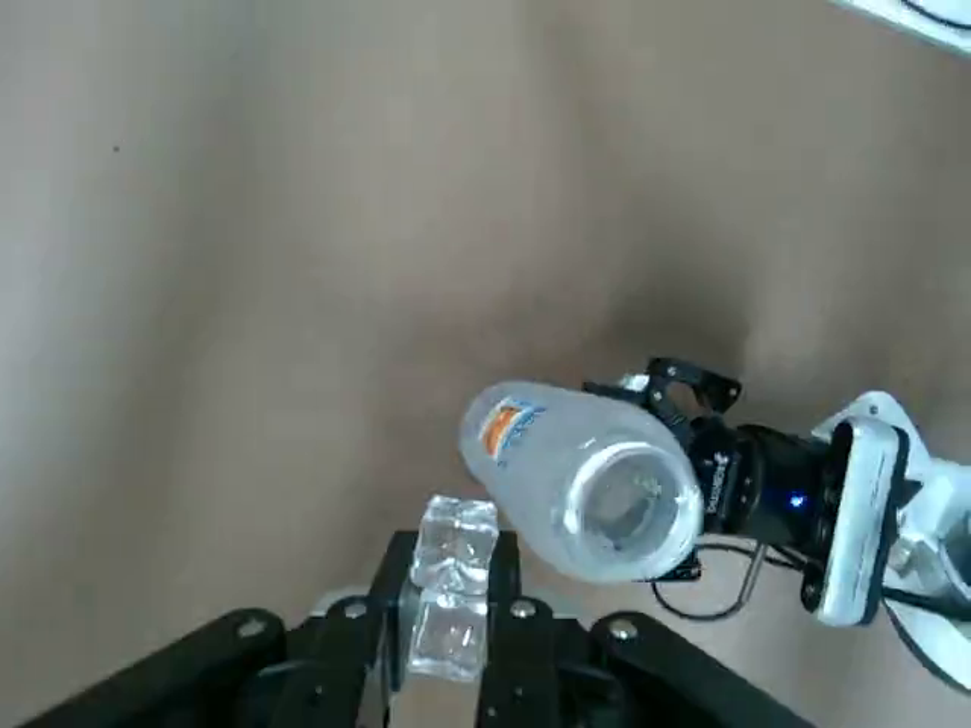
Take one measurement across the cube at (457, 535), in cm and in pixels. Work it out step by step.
True size ≈ 2.4 cm
Edge pixels: (446, 591), (465, 500)
Apparent size = √((465 - 446)² + (591 - 500)²) = 93 px
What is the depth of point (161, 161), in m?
0.423
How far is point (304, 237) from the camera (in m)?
0.445
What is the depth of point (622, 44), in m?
0.485
